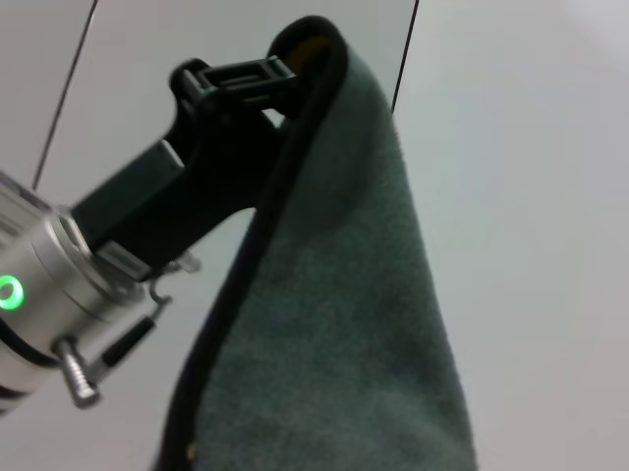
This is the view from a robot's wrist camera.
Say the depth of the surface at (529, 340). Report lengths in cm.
53.6
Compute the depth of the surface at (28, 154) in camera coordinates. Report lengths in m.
0.592
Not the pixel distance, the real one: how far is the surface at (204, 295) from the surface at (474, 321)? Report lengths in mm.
304
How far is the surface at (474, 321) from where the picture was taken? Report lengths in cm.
59.6
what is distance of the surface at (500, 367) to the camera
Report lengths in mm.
556
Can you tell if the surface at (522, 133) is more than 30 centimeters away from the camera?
yes
